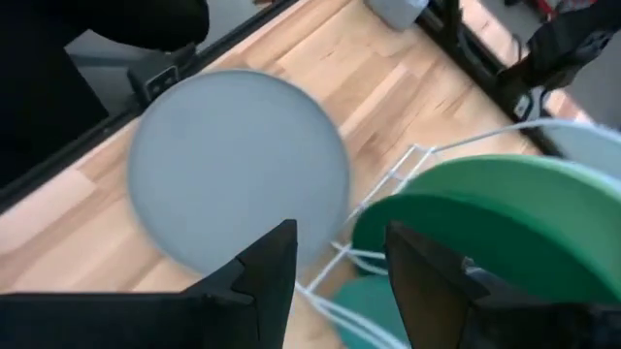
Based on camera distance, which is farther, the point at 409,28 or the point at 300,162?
the point at 409,28

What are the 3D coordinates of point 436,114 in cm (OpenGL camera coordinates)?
(20.8, 10.3, -52.4)

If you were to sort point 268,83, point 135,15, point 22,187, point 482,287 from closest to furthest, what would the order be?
point 482,287 → point 22,187 → point 268,83 → point 135,15

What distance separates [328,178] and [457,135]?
25.4cm

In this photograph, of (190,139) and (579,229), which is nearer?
(579,229)

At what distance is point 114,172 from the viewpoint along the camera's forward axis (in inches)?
13.74

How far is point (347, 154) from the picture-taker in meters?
0.449

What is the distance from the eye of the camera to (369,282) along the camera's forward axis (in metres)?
0.383

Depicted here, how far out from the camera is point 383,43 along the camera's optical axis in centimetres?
52.7

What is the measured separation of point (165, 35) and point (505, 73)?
2.380ft

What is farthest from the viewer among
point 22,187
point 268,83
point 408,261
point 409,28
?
point 409,28

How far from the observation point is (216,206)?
0.374 metres

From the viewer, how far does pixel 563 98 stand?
65.3 cm

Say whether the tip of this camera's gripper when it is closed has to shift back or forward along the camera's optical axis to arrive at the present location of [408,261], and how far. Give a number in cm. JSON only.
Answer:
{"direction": "back", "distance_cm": 2.3}

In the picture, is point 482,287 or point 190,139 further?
point 190,139

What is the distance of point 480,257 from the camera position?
25.3 cm

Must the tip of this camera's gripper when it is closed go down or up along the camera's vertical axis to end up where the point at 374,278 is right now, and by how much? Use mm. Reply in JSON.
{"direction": "down", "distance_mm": 107}

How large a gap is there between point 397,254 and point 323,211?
323 millimetres

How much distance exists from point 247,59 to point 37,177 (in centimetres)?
28.0

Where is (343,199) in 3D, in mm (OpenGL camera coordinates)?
(42, -31, -427)

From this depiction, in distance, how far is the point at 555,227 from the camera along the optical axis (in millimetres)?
209

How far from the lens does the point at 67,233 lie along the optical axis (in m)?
0.321

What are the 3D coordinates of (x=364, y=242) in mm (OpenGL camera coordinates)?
(60, -76, -359)

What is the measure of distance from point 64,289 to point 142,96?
0.702 feet

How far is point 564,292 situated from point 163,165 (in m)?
0.392

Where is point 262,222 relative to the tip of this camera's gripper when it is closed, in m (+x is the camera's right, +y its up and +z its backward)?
(-0.071, -0.038, -0.278)

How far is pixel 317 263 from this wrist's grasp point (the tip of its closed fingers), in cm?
30.3
